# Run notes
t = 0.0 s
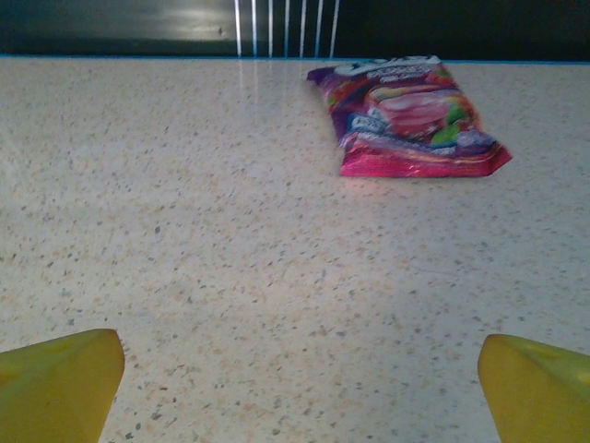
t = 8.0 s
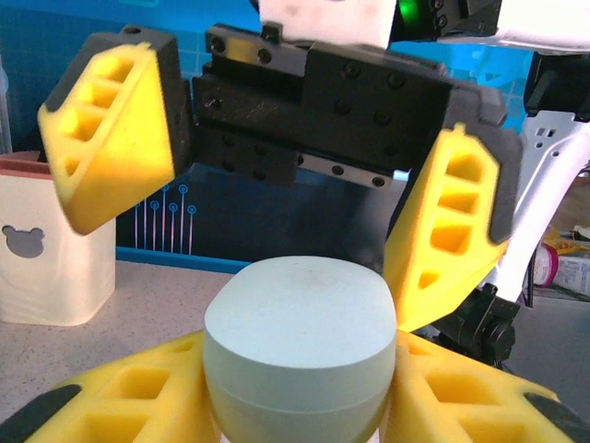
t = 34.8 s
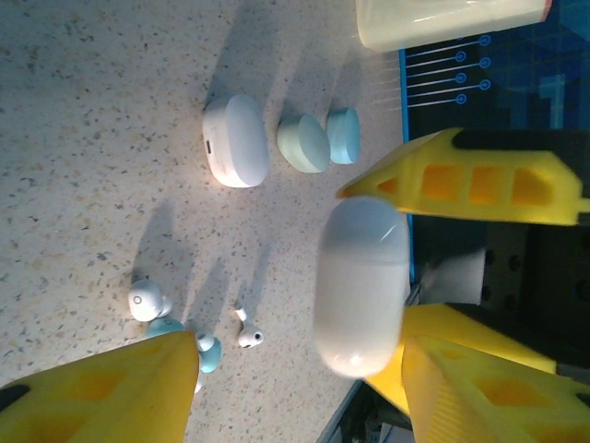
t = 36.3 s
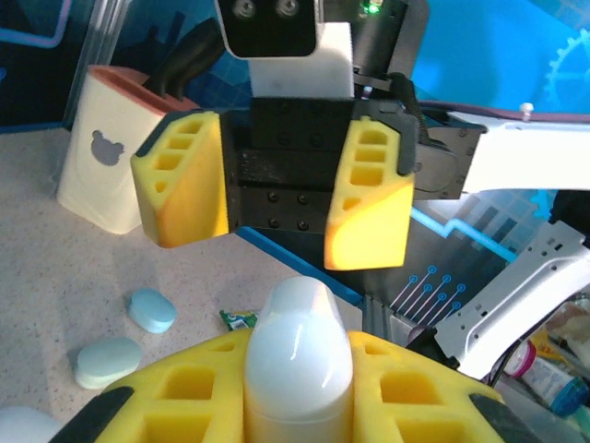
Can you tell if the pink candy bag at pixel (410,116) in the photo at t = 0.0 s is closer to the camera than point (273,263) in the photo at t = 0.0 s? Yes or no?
No
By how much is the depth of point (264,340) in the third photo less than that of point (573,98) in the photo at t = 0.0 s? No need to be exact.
0.09 m
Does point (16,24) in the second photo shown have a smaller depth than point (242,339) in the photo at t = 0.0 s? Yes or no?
No
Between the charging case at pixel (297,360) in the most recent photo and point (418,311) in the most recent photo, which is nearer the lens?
The charging case at pixel (297,360) in the most recent photo
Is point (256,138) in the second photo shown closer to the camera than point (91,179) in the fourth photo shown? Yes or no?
Yes
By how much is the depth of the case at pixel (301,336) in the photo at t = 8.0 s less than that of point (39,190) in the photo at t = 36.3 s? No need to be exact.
0.46 m
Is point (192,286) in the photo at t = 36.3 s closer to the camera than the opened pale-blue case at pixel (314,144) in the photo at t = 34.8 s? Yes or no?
No
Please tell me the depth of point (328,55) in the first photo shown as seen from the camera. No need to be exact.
0.44 m
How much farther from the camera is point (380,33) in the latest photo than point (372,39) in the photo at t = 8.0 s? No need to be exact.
0.08 m
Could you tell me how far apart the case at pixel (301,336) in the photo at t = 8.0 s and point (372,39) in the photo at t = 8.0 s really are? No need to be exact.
0.12 m
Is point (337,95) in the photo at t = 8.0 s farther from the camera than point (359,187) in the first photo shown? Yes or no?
No
